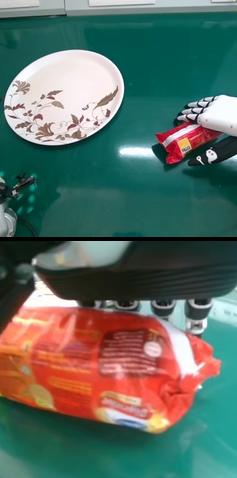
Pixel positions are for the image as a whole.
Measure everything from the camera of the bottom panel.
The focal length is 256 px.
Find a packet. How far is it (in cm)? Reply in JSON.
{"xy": [86, 364], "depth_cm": 11.4}
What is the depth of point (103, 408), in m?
0.116
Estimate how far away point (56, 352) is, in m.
0.119
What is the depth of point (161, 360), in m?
0.110
